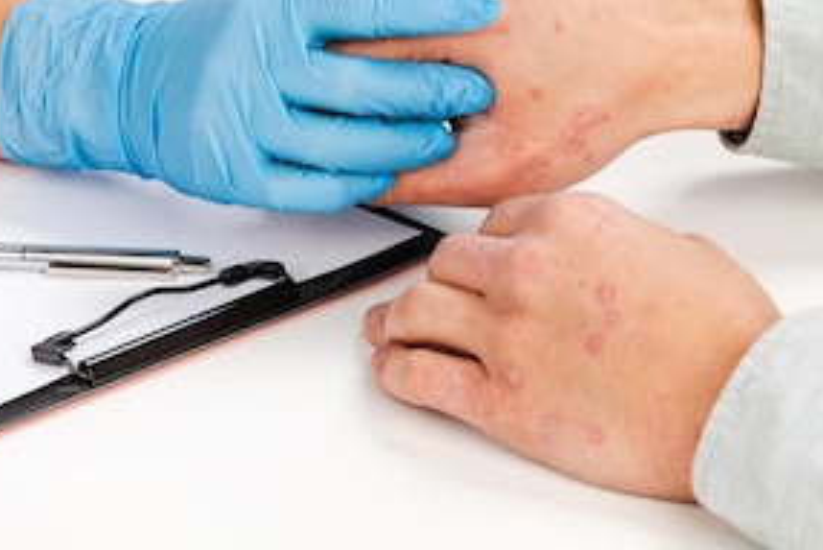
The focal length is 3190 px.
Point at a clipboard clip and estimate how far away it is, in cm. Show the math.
Pixel: (76, 335)
Edge pixels: (33, 355), (283, 263)
Apparent size = √((283 − 33)² + (355 − 263)²) = 266 px
True size ≈ 8.7 cm
Distance from the camera = focal length × true size ÷ apparent size = 3190 × 8.7 ÷ 266 = 104.3 cm
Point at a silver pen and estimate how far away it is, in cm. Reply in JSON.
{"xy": [18, 257], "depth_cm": 109.1}
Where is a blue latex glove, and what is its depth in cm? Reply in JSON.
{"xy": [246, 79], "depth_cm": 111.1}
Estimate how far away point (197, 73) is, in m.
1.114
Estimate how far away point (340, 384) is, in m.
1.038
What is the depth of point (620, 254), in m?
1.028
